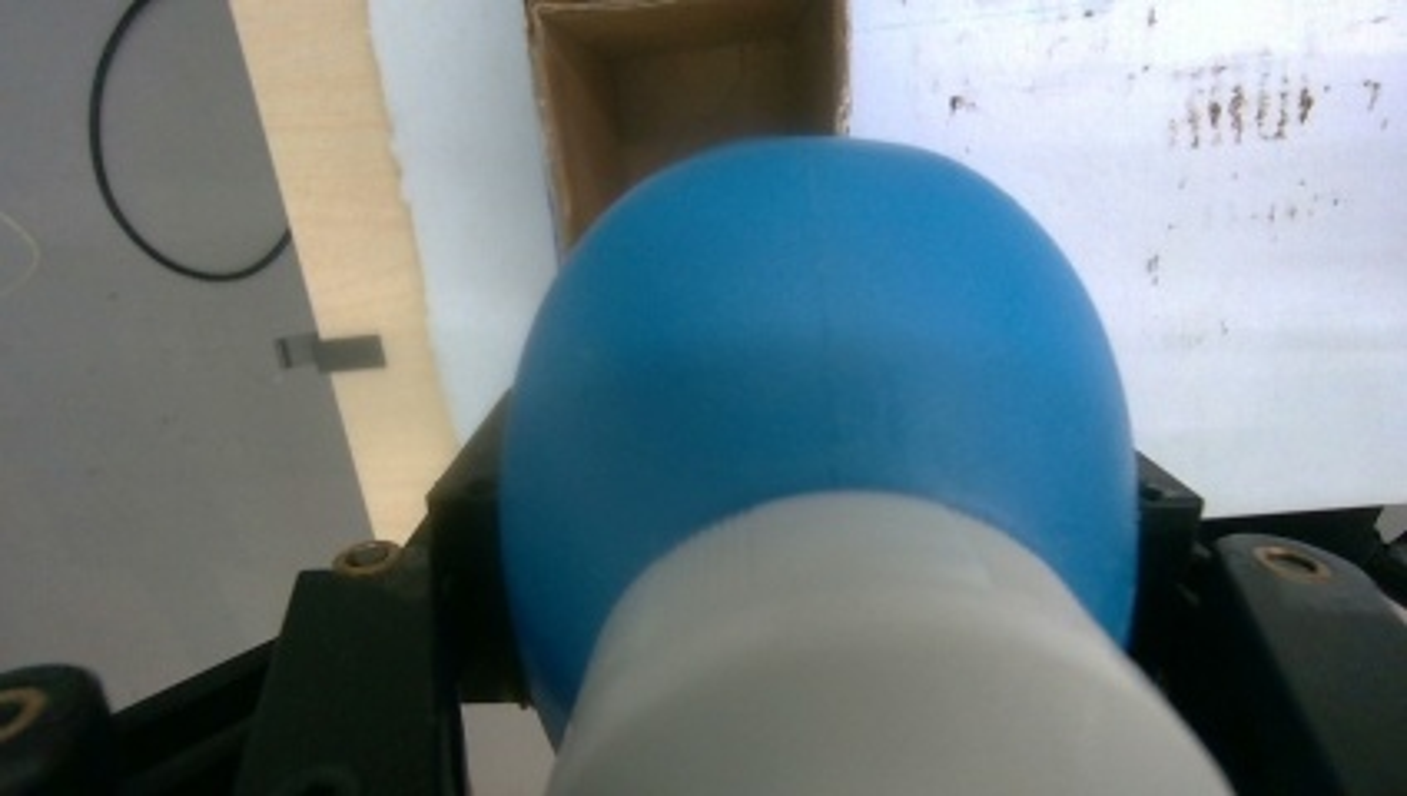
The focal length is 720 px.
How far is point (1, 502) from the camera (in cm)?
122.7
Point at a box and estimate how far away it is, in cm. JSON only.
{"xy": [671, 74], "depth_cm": 37.3}
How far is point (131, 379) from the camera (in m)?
1.150
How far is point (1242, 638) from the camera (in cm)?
7.1
